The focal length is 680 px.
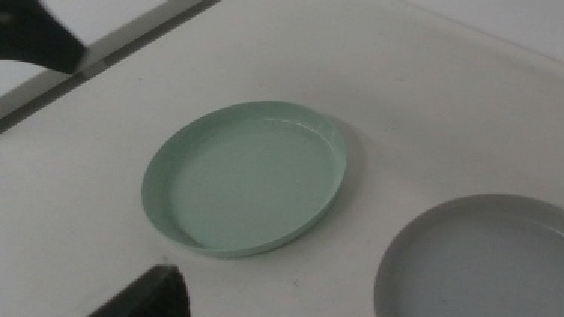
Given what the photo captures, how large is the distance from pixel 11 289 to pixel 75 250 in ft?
0.19

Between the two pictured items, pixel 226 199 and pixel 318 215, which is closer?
pixel 318 215

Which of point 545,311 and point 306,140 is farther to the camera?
point 306,140

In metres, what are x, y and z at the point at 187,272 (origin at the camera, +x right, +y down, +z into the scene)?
(-0.077, 0.094, 0.579)

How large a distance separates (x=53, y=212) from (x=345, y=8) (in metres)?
0.39

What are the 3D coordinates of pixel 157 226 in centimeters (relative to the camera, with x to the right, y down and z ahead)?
(-10.5, 5.7, 60.0)

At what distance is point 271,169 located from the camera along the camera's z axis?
63.7cm

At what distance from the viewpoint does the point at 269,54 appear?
75.8cm

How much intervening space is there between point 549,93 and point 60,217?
472mm

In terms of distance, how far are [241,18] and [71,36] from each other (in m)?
0.39

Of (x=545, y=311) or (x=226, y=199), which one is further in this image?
(x=226, y=199)

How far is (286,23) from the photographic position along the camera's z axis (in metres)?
0.79

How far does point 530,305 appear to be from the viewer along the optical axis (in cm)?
49.1

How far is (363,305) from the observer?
523mm

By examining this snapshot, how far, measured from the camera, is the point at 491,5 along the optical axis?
0.70 m

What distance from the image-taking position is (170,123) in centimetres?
71.0

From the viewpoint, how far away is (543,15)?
2.142 feet

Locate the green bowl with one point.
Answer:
(248, 179)

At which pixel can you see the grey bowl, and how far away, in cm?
(504, 295), 50.1 cm
